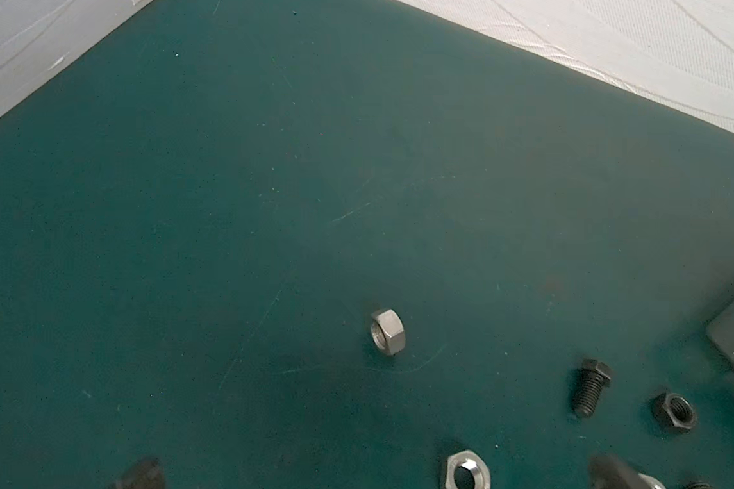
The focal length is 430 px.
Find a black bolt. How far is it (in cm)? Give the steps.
Position in the image: (589, 389)
Endpoints: (573, 412), (601, 361)
Apparent size = √((601 − 573)² + (412 − 361)²) = 58 px
Physical size ≈ 3.5 cm
Distance from the camera = focal length × physical size / apparent size = 430 × 3.5 / 58 = 25.9 cm
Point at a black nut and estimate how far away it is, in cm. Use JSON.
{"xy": [674, 412], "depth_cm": 27.5}
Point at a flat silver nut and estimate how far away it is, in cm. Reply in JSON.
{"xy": [466, 479], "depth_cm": 23.0}
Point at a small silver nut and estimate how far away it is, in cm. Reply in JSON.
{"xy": [387, 330], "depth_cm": 24.8}
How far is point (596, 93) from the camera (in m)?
0.466
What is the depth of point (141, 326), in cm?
24.5
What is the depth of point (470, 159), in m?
0.375
